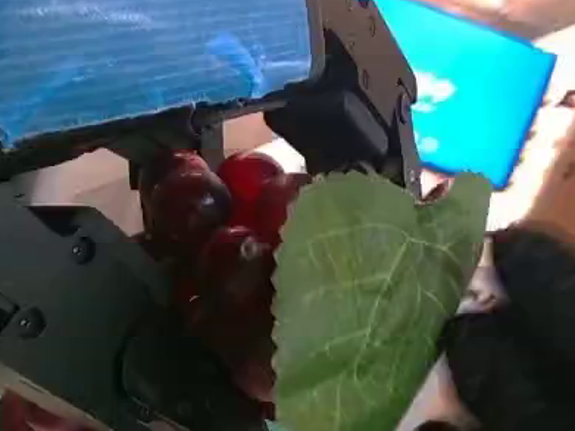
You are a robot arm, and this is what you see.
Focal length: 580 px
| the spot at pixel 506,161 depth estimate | 1.274 m |
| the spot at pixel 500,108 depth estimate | 1.248 m |
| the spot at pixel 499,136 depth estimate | 1.262 m |
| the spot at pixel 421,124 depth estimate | 1.272 m |
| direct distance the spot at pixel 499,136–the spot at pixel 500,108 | 0.062 m |
